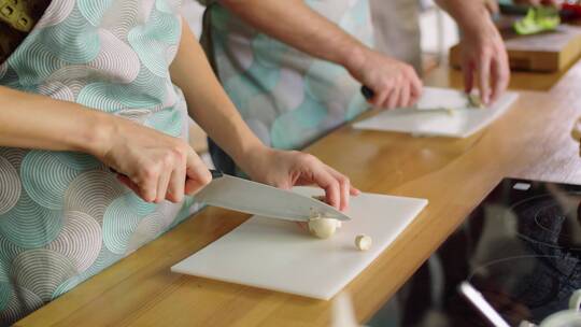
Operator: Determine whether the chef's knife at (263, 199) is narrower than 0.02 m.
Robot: nope
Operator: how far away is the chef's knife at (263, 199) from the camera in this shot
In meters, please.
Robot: 1.9 m
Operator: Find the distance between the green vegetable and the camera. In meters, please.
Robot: 2.8 m
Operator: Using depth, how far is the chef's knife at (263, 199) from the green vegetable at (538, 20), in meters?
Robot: 1.1 m
